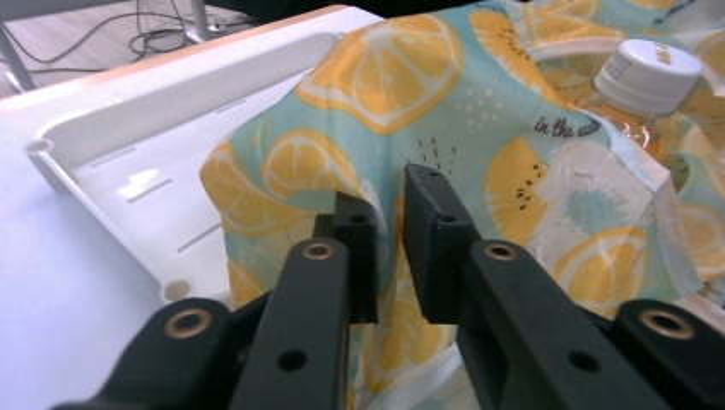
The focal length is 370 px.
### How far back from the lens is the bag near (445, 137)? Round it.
14 cm.

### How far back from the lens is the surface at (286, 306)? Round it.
6 cm.

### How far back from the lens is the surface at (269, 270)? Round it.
14 cm.

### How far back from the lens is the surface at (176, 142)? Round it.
32 cm.

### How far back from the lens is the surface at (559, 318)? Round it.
6 cm.

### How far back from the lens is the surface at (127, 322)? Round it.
21 cm.

